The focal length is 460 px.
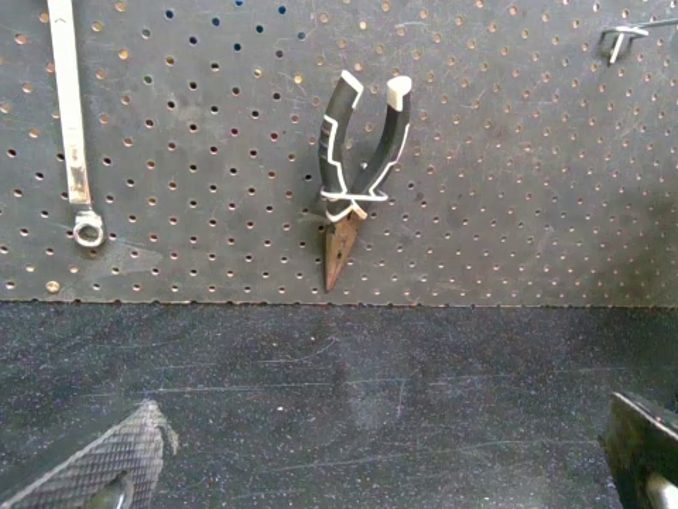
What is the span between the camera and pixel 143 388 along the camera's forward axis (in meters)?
0.28

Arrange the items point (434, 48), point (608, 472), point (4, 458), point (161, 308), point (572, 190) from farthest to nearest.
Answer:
point (572, 190), point (161, 308), point (434, 48), point (608, 472), point (4, 458)

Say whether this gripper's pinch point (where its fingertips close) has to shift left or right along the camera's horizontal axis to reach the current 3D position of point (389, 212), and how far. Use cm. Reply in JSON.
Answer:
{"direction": "right", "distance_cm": 3.2}

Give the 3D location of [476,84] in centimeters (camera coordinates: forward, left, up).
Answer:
(32.3, -9.9, 12.3)

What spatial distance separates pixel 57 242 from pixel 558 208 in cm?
38.1

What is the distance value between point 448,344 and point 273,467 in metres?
0.17

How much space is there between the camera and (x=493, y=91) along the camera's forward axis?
0.33 meters

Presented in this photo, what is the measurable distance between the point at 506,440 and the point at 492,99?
0.24 m

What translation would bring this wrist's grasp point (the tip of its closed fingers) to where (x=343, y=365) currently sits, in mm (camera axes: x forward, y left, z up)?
(223, 3, -41)

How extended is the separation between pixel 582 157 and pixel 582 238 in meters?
0.07

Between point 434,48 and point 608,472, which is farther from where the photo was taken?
point 434,48

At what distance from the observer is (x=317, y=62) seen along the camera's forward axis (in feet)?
0.99

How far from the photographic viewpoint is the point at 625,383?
34.0 centimetres

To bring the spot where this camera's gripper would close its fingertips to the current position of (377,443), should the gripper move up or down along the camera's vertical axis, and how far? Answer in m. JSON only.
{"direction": "down", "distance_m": 0.075}

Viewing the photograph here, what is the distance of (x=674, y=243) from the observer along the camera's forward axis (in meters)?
0.41

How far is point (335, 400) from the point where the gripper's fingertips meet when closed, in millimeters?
204

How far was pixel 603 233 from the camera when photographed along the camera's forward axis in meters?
0.39

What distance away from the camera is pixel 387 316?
1.219 ft

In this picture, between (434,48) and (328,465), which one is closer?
(328,465)

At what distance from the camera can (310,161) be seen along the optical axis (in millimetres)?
327

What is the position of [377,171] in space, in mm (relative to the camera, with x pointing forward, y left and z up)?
(303, -26, 55)

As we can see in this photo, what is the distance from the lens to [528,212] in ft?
1.22

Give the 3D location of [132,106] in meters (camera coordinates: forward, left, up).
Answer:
(0.295, 0.129, 0.092)

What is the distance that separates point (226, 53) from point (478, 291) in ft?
0.89

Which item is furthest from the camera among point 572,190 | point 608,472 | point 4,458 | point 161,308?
point 572,190

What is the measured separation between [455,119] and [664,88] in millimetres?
181
